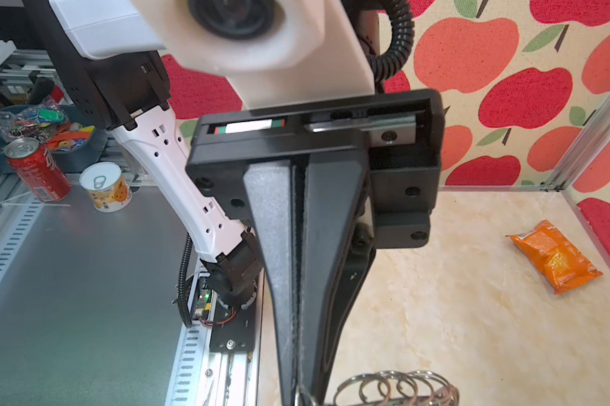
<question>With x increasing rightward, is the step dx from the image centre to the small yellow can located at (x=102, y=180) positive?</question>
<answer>no</answer>
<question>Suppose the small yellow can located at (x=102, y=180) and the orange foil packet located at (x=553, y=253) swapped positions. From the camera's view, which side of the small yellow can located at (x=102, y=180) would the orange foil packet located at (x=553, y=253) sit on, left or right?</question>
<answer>left</answer>
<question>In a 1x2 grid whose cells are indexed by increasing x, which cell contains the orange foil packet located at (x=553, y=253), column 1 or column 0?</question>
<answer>column 1</answer>
